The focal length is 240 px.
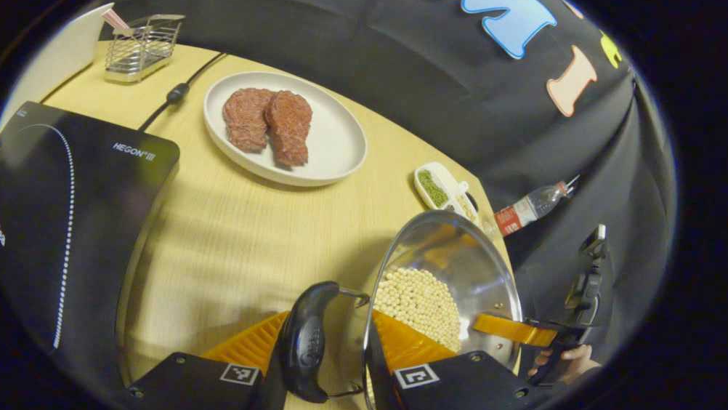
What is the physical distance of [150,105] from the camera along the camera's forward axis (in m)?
0.159

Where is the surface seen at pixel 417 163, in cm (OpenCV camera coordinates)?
(11.3, -9.7, 46.8)

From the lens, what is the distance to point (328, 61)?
1.283 feet

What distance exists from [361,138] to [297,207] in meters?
0.160

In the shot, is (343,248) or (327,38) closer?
(343,248)

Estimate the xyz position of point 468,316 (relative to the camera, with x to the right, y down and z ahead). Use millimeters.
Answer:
(146, 167, 257)

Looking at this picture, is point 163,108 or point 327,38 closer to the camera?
point 163,108

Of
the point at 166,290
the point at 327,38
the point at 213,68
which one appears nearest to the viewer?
the point at 166,290

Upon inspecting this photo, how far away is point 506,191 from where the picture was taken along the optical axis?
0.869m

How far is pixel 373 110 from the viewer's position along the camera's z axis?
1.694 feet

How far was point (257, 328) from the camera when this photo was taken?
9.7 cm

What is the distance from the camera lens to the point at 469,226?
0.250m

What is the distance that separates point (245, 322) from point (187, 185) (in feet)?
0.451

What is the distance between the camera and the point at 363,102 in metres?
0.494

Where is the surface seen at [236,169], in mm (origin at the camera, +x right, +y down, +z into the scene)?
(-123, -39, 198)

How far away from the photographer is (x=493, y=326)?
227 mm

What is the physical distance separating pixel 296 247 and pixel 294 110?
194 mm

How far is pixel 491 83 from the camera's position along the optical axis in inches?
18.13

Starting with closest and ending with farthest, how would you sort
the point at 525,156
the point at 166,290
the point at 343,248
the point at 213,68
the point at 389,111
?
the point at 166,290 → the point at 343,248 → the point at 213,68 → the point at 389,111 → the point at 525,156

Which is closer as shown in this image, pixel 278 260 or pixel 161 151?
pixel 161 151

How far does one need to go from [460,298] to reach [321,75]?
52.3 centimetres

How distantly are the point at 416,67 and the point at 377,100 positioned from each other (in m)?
0.134

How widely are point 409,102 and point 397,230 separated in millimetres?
387
